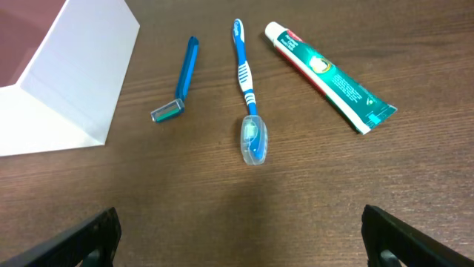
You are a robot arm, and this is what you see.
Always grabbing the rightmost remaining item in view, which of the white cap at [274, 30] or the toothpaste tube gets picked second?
the white cap
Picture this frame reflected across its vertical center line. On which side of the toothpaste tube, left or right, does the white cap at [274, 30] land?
right
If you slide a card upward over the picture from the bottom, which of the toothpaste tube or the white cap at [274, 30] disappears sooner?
the toothpaste tube
